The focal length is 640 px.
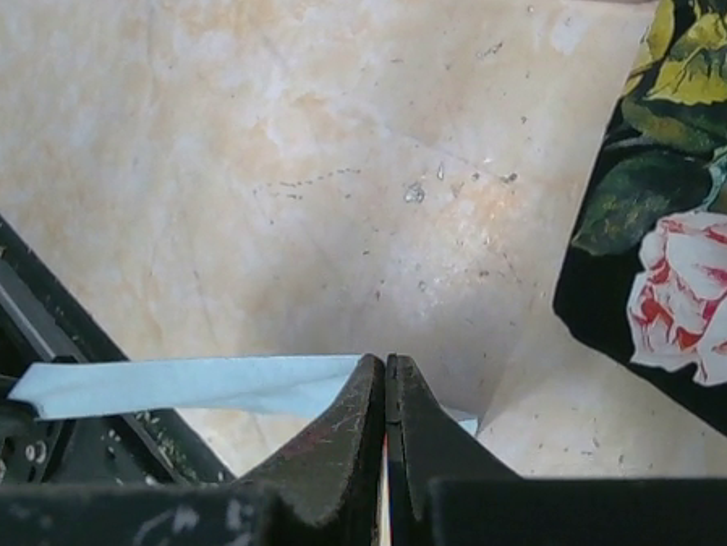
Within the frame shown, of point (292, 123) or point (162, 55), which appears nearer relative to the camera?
point (292, 123)

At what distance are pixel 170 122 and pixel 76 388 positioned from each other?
0.223 meters

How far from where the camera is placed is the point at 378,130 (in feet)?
0.927

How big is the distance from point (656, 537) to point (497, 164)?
224 mm

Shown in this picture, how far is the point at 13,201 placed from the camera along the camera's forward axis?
0.486 metres

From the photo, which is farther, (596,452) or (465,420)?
(465,420)

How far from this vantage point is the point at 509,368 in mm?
233

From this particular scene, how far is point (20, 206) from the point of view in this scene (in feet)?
1.576

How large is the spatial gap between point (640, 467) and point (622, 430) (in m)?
0.013

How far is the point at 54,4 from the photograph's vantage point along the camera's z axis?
1.572 ft

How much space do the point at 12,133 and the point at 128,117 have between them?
154mm

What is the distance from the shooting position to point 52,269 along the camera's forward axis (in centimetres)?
44.2

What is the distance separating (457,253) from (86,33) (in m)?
0.337

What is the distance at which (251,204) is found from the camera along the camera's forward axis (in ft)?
1.075

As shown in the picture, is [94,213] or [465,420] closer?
[465,420]

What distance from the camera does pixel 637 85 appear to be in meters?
0.197

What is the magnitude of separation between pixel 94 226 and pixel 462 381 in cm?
28.0

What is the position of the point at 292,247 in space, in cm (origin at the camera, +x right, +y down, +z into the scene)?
(-3.4, -1.2, 30.7)

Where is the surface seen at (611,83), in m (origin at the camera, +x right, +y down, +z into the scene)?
(0.088, -0.067, 0.220)

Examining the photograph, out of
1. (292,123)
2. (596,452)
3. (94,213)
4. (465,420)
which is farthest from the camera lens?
(94,213)

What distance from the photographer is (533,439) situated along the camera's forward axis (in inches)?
8.84

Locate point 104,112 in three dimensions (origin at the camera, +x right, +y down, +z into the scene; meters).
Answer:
(-0.167, -0.104, 0.422)

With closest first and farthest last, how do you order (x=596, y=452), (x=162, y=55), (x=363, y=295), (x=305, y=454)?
1. (x=305, y=454)
2. (x=596, y=452)
3. (x=363, y=295)
4. (x=162, y=55)
